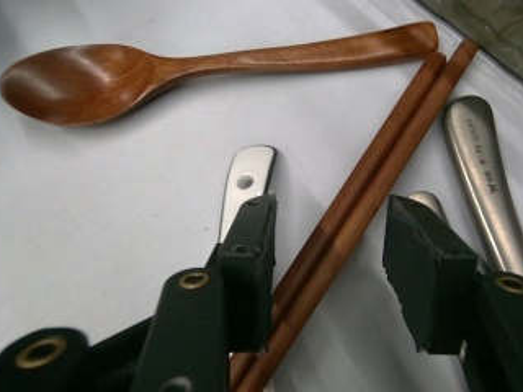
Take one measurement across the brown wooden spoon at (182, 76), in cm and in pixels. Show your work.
True size ~ 17.5 cm
Opposite edges: (1, 92), (416, 57)
Size in pixels = sqrt((416 - 1)**2 + (92 - 57)**2) = 416 px
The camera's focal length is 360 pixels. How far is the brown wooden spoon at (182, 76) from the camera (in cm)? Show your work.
Depth = focal length * true size / size in pixels = 360 * 17.5 / 416 = 15.1 cm
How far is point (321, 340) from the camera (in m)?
0.115
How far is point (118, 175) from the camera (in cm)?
14.9
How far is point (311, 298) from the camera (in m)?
0.103
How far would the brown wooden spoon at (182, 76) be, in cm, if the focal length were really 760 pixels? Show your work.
Depth = focal length * true size / size in pixels = 760 * 17.5 / 416 = 32.0 cm
